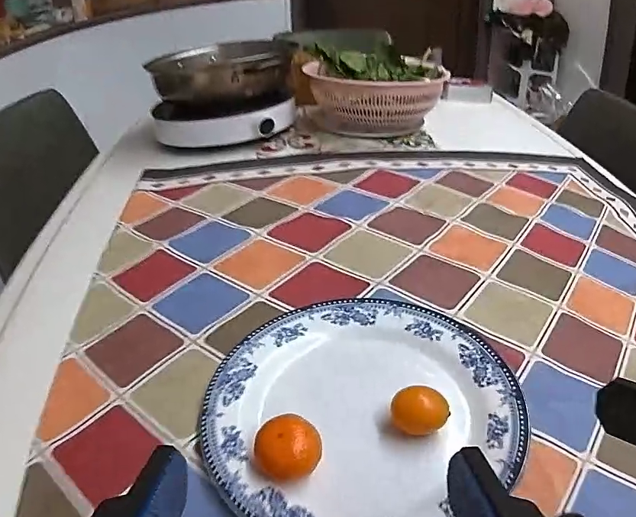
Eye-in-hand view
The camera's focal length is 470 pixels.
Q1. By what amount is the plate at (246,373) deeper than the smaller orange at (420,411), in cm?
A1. 5.3 cm

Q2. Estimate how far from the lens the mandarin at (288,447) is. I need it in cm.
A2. 24.7 cm

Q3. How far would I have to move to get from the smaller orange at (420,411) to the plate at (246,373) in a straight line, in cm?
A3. 12.7 cm

